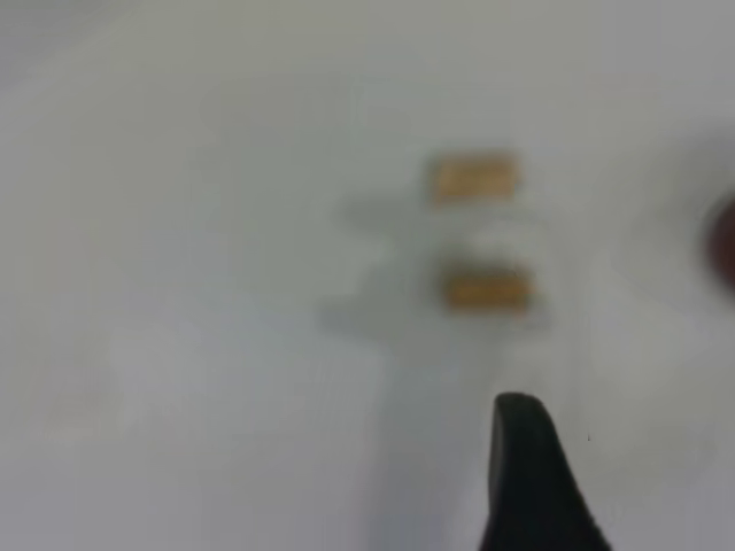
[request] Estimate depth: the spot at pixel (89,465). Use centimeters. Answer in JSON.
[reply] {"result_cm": 54.9}
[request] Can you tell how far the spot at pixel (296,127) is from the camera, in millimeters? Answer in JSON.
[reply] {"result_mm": 520}
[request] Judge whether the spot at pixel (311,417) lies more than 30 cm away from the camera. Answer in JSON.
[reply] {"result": true}
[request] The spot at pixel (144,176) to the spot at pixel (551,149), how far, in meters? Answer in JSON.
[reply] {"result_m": 0.301}
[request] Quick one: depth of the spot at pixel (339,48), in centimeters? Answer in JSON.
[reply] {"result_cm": 51.4}
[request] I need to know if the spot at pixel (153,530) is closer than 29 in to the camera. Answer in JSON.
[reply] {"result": true}
